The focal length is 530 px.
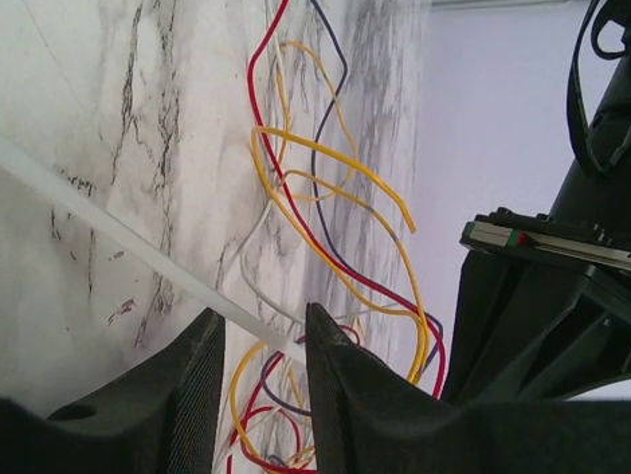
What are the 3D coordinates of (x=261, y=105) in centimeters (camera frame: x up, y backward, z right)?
(5.3, -21.5, -2.2)

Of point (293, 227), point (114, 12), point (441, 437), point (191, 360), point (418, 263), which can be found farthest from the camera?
point (418, 263)

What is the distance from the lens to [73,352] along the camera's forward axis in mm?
118

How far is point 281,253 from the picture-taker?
25.0cm

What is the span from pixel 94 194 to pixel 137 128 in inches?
0.95

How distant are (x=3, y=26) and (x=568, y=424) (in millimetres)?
109

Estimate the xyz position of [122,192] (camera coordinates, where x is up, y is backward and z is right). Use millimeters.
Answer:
(11, -133, -50)

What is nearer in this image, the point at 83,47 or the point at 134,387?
the point at 134,387

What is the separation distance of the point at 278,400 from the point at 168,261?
11.8 centimetres

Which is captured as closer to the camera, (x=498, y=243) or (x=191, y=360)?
(x=191, y=360)

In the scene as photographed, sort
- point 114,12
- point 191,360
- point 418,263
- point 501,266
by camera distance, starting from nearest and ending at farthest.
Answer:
point 191,360
point 114,12
point 501,266
point 418,263

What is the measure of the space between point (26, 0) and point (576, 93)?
7.84 inches

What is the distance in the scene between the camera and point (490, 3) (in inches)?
32.49

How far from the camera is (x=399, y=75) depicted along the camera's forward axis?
561 millimetres

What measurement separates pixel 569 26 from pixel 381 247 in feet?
1.695

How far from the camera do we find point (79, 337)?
0.392 feet

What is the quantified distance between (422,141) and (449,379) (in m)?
0.632

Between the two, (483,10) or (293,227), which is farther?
(483,10)

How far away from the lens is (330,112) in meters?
0.318

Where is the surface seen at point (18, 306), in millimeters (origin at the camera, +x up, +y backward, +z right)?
(-14, -102, -60)

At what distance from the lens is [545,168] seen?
0.758 m

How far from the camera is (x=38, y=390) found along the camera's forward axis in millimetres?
108

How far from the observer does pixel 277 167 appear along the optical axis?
226 millimetres
